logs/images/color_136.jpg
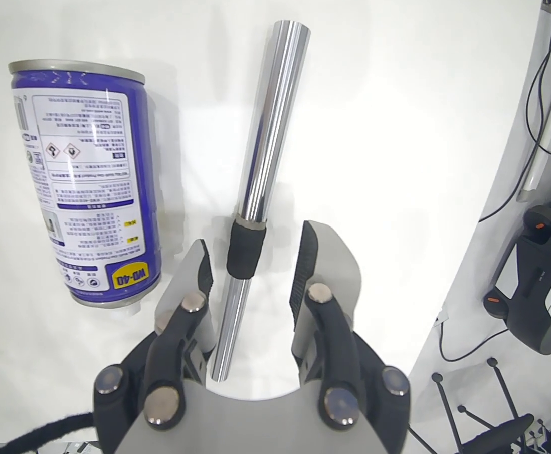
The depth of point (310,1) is 105 millimetres.
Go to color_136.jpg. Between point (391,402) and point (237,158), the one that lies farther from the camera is point (237,158).
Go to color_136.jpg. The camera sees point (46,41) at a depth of 91 millimetres.
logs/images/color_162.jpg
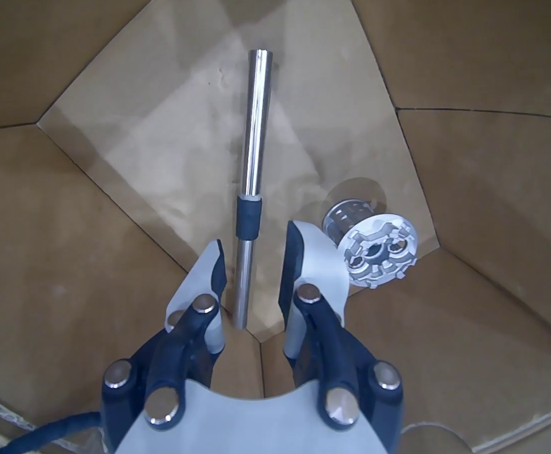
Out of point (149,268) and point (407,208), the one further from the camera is point (407,208).
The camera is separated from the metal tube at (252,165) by 168 millimetres.
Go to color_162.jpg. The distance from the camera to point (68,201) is 151 millimetres.
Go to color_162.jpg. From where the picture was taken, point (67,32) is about 103 millimetres away.
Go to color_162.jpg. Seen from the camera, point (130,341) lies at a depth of 136 millimetres.
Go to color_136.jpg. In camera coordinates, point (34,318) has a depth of 147 millimetres.
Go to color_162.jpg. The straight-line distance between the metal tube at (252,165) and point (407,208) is 149 millimetres.
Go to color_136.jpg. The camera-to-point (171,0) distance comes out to 95 millimetres.
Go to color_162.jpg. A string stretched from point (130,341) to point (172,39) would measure 189 millimetres.
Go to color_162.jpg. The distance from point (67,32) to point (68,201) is 99 millimetres.
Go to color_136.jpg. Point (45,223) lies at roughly 87 millimetres from the camera.
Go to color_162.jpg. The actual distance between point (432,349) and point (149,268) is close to 227 millimetres.
